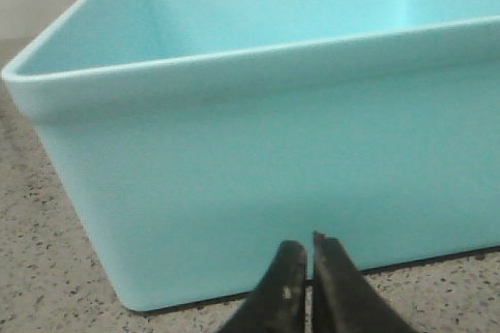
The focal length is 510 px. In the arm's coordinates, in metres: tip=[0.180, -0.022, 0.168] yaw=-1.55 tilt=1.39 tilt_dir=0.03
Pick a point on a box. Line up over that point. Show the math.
Box: at (407, 93)
Going straight down, the gripper lands: below the picture
Offset right in the picture ≈ 0.035 m
Offset up in the picture ≈ 0.072 m
Picture right, in the arm's axes = (cos(yaw), sin(yaw)) = (cos(-1.55), sin(-1.55)) = (0.021, -1.000)
Picture up, in the arm's axes = (-sin(yaw), cos(yaw)) = (1.000, 0.021)
Move = offset right × picture right + offset up × picture up = 0.035 × (0.021, -1.000) + 0.072 × (1.000, 0.021) = (0.073, -0.033) m
New position = tip + move = (0.180, -0.022) + (0.073, -0.033) = (0.253, -0.055) m
Distance to move = √(0.073² + (-0.033)²) = 0.080 m
Lined up already (within 0.02 m)? 0.080 ≥ 0.02, so no
